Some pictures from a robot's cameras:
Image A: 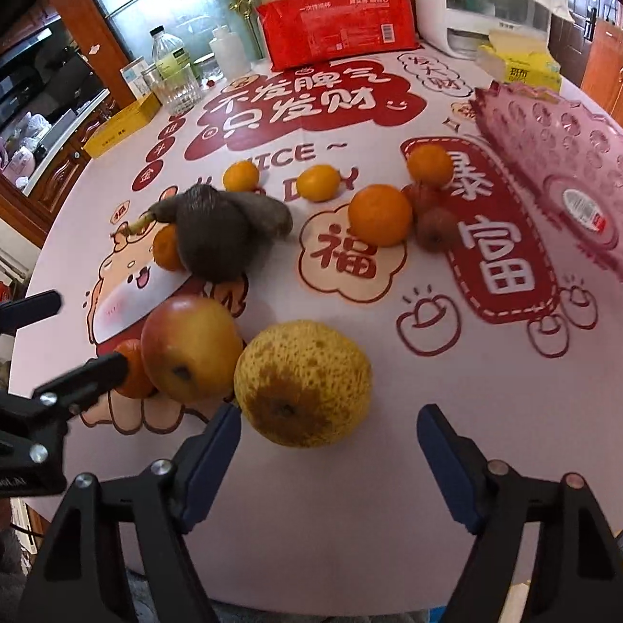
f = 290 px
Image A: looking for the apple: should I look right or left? left
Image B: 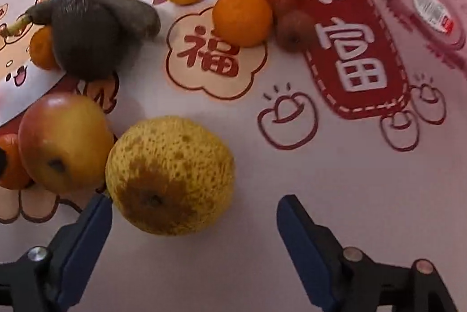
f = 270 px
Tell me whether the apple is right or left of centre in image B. left
